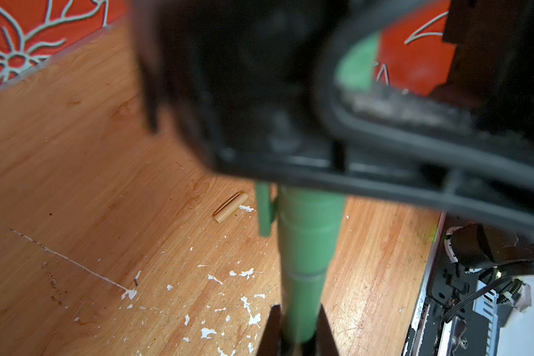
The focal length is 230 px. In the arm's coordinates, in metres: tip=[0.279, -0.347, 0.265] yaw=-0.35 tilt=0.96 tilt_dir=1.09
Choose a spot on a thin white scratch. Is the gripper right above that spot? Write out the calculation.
Thin white scratch: pixel (130, 292)
Where the gripper would land: (291, 315)
Gap right in the picture ≈ -0.164 m
Gap up in the picture ≈ 0.024 m
Picture right, in the arm's axes = (cos(yaw), sin(yaw)) = (cos(-0.35), sin(-0.35)) = (0.939, -0.343)
Picture up, in the arm's axes = (-sin(yaw), cos(yaw)) = (0.343, 0.939)
Move = gap right × picture right + gap up × picture up = -0.164 × (0.939, -0.343) + 0.024 × (0.343, 0.939) = (-0.146, 0.079) m
Target = tip + move = (0.279, -0.347) + (-0.146, 0.079) = (0.133, -0.268) m
Distance to move = √((-0.146)² + 0.079²) = 0.166 m
Lined up (within 0.02 m)? 0.166 ≥ 0.02, so no
